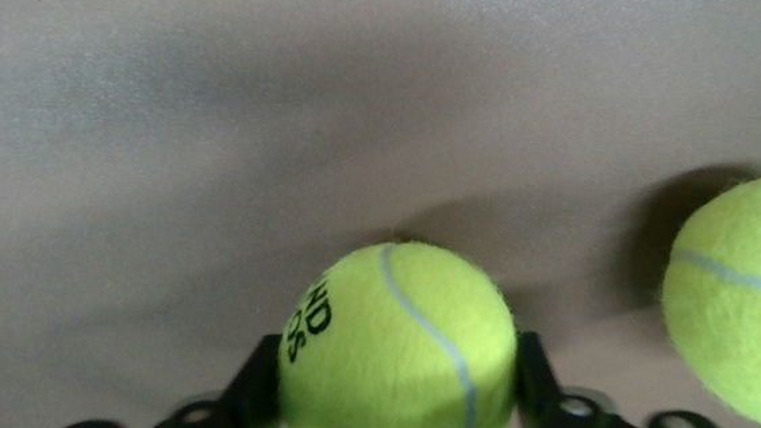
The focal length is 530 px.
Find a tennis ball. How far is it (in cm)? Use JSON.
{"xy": [398, 361], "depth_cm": 12.1}
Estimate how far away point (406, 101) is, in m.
0.155
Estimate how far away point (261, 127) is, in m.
0.157
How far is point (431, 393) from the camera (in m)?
0.119
